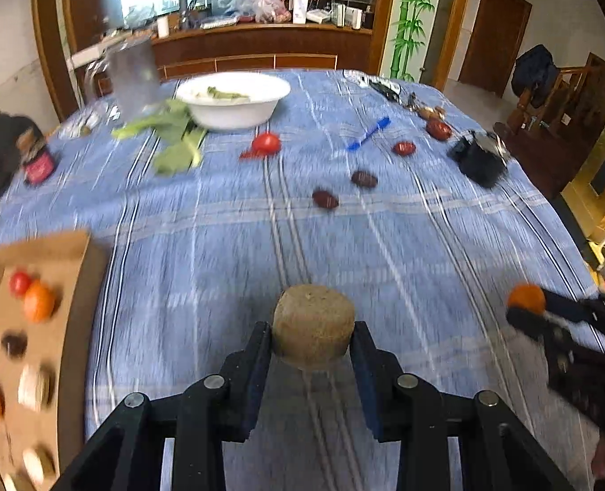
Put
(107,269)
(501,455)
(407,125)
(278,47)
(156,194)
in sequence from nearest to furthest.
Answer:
(501,455) → (107,269) → (156,194) → (407,125) → (278,47)

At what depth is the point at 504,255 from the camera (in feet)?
0.74

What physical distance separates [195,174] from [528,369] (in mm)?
372

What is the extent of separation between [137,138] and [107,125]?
0.14 m

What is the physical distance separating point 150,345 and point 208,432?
142mm

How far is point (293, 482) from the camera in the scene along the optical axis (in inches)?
4.56

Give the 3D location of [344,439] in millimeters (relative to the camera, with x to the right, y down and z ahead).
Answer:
(25, 118, 134)

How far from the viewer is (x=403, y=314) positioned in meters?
0.19

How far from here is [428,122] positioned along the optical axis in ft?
1.20

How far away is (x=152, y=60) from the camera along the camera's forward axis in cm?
29.3

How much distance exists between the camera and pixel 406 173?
289 mm

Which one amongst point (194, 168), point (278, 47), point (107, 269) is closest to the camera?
point (107, 269)

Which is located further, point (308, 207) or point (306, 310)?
point (308, 207)

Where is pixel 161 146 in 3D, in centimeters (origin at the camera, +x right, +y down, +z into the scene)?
(-18.6, -13.1, 31.1)

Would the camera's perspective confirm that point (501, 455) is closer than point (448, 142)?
Yes

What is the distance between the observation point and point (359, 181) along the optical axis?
0.872 ft

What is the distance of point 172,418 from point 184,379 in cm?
10.6

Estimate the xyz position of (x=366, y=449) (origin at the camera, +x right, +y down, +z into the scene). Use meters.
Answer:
(0.038, 0.124, 0.129)

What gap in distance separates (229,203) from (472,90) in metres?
4.63

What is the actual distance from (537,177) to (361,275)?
2655 mm

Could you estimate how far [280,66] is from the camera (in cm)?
76.2

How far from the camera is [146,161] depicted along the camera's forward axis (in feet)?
0.94

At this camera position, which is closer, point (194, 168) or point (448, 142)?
point (194, 168)
